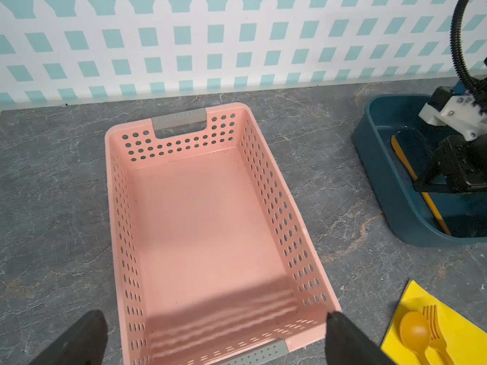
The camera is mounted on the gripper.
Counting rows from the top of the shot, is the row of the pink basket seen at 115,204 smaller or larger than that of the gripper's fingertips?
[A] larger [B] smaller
[B] smaller
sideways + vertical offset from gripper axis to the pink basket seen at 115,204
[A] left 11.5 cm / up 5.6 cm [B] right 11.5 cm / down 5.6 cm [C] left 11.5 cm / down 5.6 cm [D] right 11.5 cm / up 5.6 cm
[C] left 11.5 cm / down 5.6 cm
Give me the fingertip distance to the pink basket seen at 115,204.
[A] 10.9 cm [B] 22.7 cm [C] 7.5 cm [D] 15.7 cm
[B] 22.7 cm
